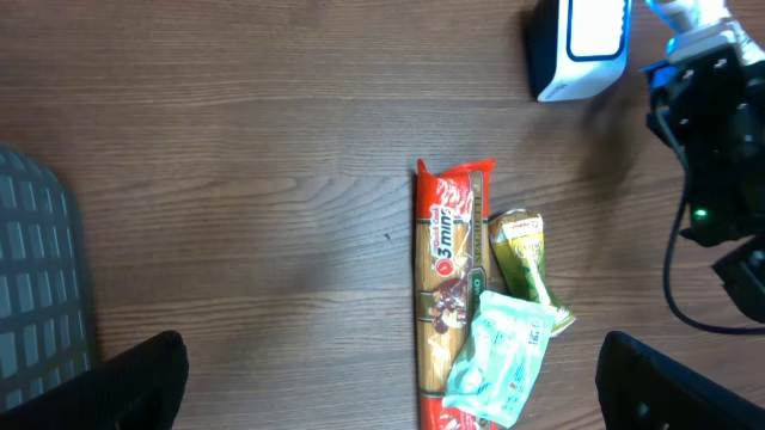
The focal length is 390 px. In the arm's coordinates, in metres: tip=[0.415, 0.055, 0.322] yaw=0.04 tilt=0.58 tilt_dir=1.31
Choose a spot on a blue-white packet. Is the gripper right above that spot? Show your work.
Blue-white packet: at (497, 364)
Spot straight below the gripper: (323, 275)
Gap right in the picture ≈ 0.170 m
Gap up in the picture ≈ -0.084 m
Picture right, in the arm's axes = (cos(yaw), sin(yaw)) = (cos(0.04), sin(0.04)) = (0.999, 0.040)
Picture up, in the arm's axes = (-sin(yaw), cos(yaw)) = (-0.040, 0.999)
Move = gap right * picture right + gap up * picture up = 0.170 * (0.999, 0.040) + (-0.084) * (-0.040, 0.999) = (0.173, -0.077) m
Goal = tip + move = (0.415, 0.055) + (0.173, -0.077) = (0.588, -0.022) m
Length of the move = sqrt(0.173^2 + (-0.077)^2) = 0.189 m
Lined up (within 0.02 m)? 0.189 >= 0.02, so no
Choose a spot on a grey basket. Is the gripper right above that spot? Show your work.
Grey basket: at (46, 311)
Spot straight below the gripper: (323, 275)
Gap right in the picture ≈ -0.209 m
Gap up in the picture ≈ -0.021 m
Picture right, in the arm's axes = (cos(yaw), sin(yaw)) = (cos(0.04), sin(0.04)) = (0.999, 0.040)
Picture up, in the arm's axes = (-sin(yaw), cos(yaw)) = (-0.040, 0.999)
Move = gap right * picture right + gap up * picture up = -0.209 * (0.999, 0.040) + (-0.021) * (-0.040, 0.999) = (-0.208, -0.029) m
Goal = tip + move = (0.415, 0.055) + (-0.208, -0.029) = (0.207, 0.026) m
Length of the move = sqrt((-0.208)^2 + (-0.029)^2) = 0.210 m
Lined up (within 0.02 m)? 0.210 >= 0.02, so no
